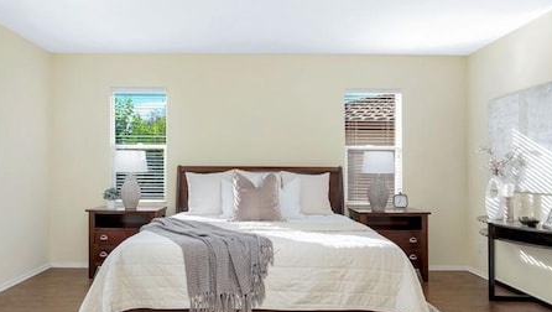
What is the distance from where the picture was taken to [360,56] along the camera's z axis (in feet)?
17.2

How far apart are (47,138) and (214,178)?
6.89ft

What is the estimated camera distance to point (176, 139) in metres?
5.07

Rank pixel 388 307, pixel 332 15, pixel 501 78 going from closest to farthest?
pixel 388 307 < pixel 332 15 < pixel 501 78

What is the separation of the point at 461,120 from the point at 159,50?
12.2 feet

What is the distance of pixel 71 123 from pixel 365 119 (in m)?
3.59

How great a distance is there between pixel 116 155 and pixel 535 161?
4.24 meters

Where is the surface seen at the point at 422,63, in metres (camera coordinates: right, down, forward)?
(1.77, -1.11, 5.29)

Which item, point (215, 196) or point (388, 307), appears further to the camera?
point (215, 196)

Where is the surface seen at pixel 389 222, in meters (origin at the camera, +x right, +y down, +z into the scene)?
(1.29, 0.76, 4.94)

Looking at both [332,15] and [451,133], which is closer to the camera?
[332,15]

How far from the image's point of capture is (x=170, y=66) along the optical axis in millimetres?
5100

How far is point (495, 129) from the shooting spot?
4.67 m

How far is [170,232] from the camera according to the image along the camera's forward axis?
3.05m

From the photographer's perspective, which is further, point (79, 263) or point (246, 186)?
point (79, 263)

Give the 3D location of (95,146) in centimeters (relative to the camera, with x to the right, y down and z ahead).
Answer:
(-218, -11, 503)

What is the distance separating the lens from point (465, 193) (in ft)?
17.3

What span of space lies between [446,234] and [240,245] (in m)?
3.41

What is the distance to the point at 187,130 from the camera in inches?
200

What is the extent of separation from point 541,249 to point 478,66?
2.19 m

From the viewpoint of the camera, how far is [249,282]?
8.59ft

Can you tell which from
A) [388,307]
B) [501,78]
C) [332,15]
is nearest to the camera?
[388,307]

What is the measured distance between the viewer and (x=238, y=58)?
515cm
